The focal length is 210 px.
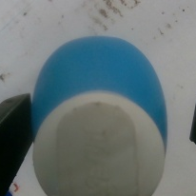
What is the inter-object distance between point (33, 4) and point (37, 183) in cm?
20.8

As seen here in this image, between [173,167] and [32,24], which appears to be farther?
[173,167]

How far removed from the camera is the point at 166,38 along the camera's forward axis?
22.7 cm

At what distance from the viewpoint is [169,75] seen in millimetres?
232

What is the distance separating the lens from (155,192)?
25.0cm

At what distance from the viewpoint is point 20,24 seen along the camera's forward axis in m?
0.225

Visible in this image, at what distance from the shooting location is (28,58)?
0.230 m

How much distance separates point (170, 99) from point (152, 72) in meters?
0.037

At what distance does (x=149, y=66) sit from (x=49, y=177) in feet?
0.663

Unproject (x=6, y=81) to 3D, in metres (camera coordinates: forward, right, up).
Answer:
(0.233, -0.106, 0.019)

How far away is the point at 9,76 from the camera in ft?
0.762

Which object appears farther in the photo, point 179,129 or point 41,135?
point 179,129

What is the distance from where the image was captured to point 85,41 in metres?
0.220

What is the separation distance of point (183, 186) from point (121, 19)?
209 millimetres

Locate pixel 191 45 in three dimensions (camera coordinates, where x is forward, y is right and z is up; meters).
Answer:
(0.228, 0.103, 0.058)

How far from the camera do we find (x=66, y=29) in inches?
8.90
